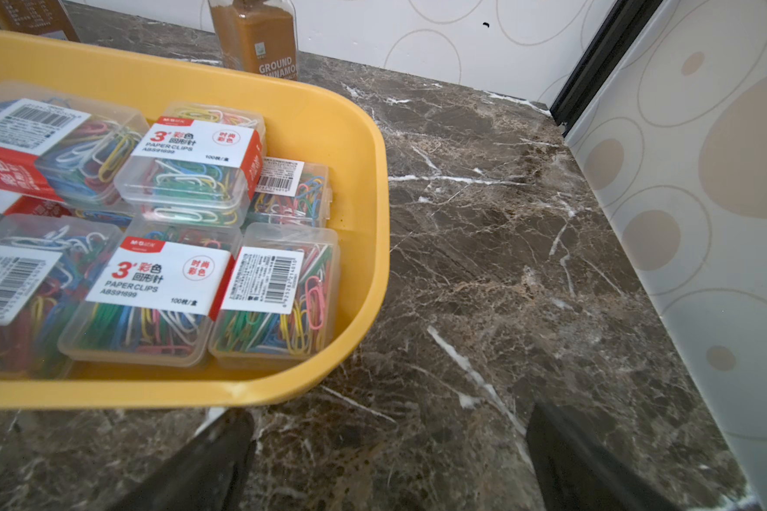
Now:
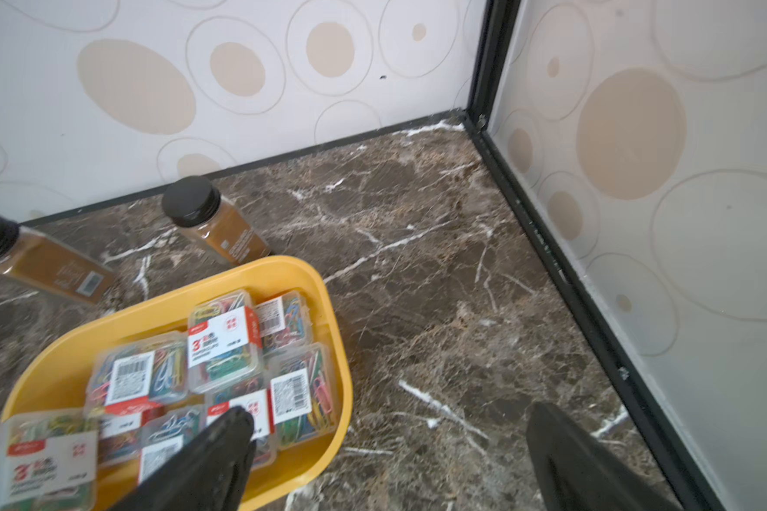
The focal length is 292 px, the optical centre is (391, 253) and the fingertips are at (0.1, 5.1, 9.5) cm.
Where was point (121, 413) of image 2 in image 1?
out of view
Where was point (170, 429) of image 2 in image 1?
[48, 241]
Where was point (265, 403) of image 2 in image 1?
[220, 271]
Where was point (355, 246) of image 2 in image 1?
[407, 161]
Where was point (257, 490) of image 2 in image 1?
[148, 379]
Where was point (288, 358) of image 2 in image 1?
[278, 240]
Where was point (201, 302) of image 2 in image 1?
[196, 105]
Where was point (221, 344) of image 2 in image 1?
[197, 152]
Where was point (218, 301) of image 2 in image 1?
[220, 111]
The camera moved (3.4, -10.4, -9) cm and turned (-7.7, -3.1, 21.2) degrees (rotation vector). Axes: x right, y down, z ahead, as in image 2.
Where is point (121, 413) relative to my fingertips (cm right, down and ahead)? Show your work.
Match in image 1: out of view, so can't triangulate
Depth ~ 22.8 cm
Right of the camera ~ -21.2 cm
Down from the camera ~ 11.7 cm
From the fingertips = (right, down, depth) - fingertips = (-21.2, 11.7, 22.8) - (0.1, 5.1, 9.5) = (-21.3, 6.6, 13.3) cm
Would the fingertips close on that exact spot? no
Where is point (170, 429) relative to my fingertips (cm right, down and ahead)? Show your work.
Match in image 1: (48, 241)
Lens distortion: small, but non-square pixels can throw off triangulation
Depth ~ 23.9 cm
Right of the camera ~ -18.1 cm
Down from the camera ~ 13.5 cm
From the fingertips = (right, down, depth) - fingertips = (-18.1, 13.5, 23.9) - (0.1, 5.1, 9.5) = (-18.2, 8.4, 14.4) cm
Would the fingertips close on that exact spot? no
